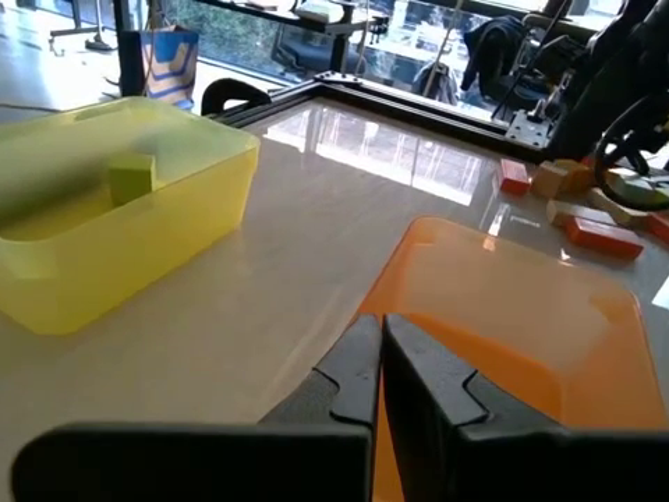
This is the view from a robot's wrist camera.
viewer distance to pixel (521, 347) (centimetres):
28.4
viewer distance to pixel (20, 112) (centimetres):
241.5
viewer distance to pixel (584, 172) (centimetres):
51.3
